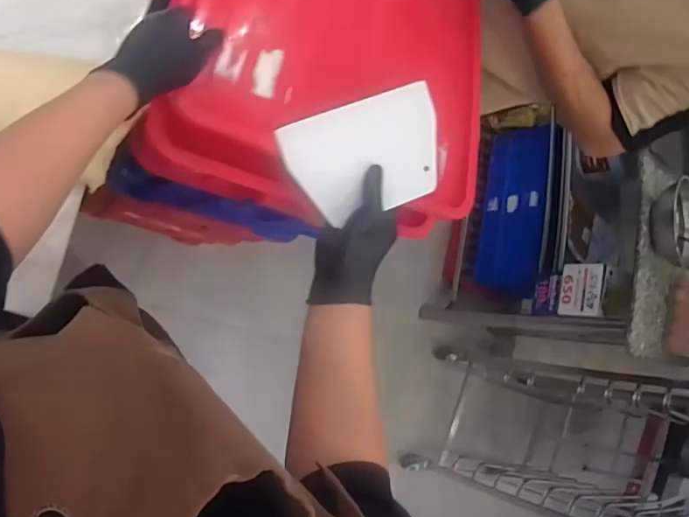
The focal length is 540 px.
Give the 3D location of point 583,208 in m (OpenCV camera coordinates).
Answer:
(0.969, -0.170, 2.005)

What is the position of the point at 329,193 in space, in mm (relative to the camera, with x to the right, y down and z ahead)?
(-17, -71, 588)

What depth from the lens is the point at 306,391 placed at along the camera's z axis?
547 millimetres

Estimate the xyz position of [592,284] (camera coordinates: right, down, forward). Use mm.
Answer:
(740, 93, 1481)

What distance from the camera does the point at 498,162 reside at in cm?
210.2

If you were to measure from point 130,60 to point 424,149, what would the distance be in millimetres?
344

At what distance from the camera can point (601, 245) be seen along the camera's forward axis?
6.563 ft

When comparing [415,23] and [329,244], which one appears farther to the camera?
[415,23]

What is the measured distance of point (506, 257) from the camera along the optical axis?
6.487 ft

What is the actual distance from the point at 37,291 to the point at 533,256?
172.2 centimetres

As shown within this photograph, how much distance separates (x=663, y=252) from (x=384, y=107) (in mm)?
1124

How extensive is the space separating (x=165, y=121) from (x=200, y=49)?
84 mm

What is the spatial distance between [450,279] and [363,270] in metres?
1.579

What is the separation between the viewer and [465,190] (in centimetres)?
70.9

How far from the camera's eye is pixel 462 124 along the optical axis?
2.354 feet

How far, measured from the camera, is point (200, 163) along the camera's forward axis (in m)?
0.575

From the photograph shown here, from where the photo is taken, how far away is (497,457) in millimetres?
2425

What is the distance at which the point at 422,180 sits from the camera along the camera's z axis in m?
0.620

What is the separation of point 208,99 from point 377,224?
0.222 meters
